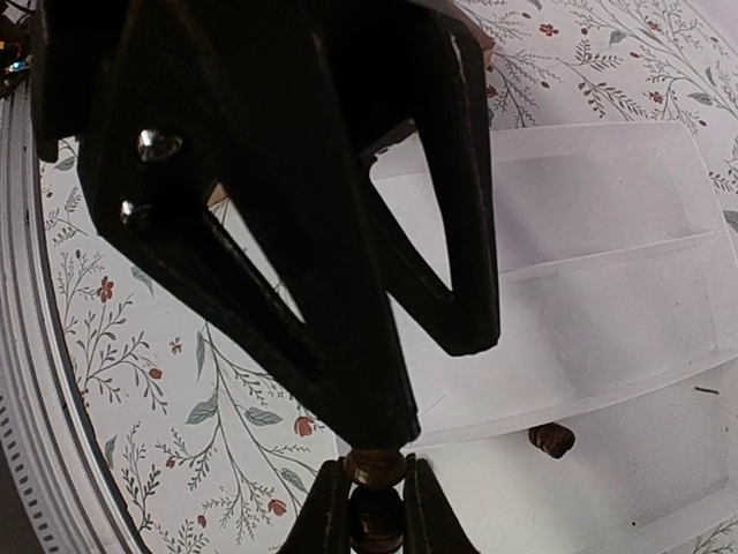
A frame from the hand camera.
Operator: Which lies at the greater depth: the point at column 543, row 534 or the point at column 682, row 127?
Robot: point at column 682, row 127
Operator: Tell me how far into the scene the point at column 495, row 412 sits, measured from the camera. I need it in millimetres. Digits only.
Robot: 206
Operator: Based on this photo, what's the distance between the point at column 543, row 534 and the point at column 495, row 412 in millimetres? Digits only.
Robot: 88
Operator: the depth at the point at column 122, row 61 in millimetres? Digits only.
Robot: 40
